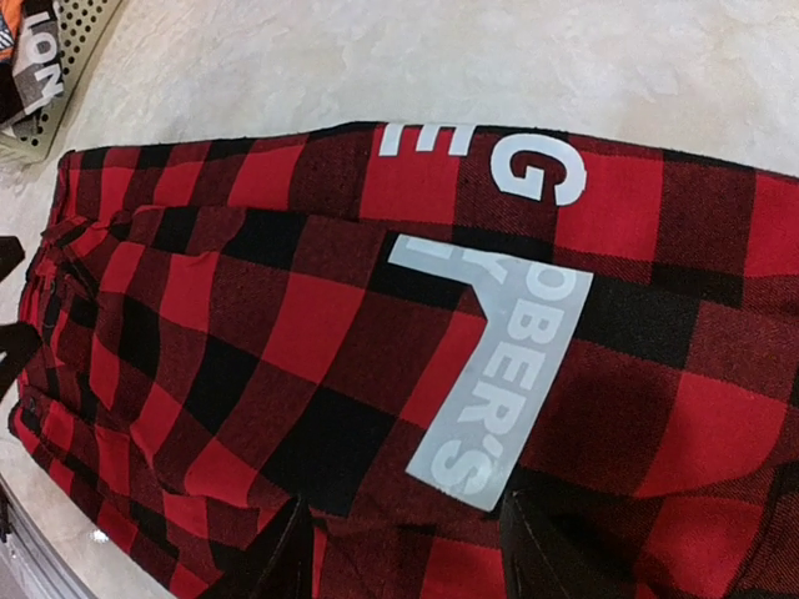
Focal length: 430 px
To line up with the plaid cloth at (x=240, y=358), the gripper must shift left.
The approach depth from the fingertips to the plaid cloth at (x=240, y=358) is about 3.1 in.
